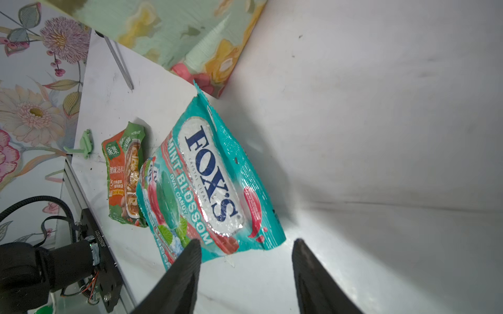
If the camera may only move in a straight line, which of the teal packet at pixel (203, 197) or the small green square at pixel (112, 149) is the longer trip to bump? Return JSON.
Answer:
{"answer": "the small green square"}
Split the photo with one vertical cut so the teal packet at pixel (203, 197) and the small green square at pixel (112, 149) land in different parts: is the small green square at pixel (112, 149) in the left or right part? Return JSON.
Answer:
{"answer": "left"}
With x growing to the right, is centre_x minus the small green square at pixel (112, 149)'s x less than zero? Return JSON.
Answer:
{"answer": "no"}
